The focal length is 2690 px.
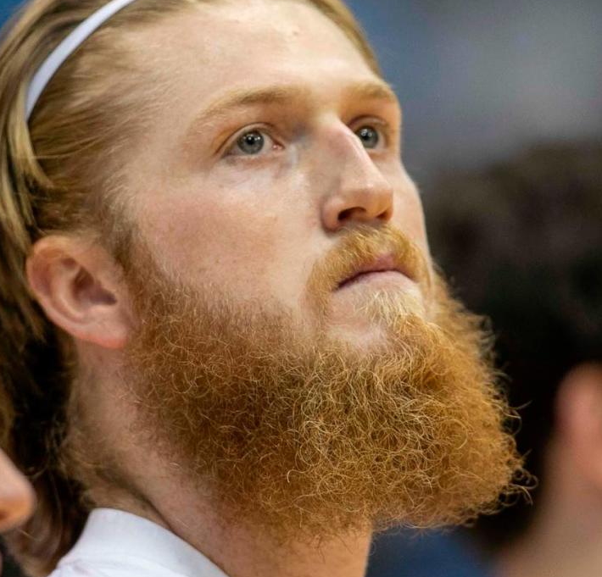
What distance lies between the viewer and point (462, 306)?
207 inches

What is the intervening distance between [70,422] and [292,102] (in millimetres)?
716

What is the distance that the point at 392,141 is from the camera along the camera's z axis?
507 cm

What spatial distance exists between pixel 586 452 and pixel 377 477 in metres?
1.57

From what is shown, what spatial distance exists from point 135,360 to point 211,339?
208 millimetres

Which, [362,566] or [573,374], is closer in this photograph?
[362,566]

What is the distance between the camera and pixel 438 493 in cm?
444

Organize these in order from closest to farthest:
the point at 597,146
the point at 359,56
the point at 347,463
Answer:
the point at 347,463, the point at 359,56, the point at 597,146

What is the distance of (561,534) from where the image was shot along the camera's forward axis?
5835 mm

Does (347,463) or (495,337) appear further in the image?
(495,337)

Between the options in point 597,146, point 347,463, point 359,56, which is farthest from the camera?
point 597,146

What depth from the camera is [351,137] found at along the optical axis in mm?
4589

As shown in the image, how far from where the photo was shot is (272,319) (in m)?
4.36

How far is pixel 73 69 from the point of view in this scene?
4811 millimetres

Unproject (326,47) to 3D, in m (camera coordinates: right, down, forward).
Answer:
(0.05, -0.44, 4.88)

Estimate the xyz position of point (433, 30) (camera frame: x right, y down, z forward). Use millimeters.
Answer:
(479, -931, 9734)

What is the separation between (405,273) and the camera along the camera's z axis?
15.0ft

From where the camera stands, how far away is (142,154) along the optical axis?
15.1 ft

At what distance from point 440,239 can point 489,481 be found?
1.74 meters

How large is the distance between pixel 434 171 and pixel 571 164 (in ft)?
6.29

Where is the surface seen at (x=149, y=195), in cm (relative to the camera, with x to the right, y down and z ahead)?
(-26, -16, 454)

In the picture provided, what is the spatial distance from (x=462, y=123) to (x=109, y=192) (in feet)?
15.8

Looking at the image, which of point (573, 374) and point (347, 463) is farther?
point (573, 374)
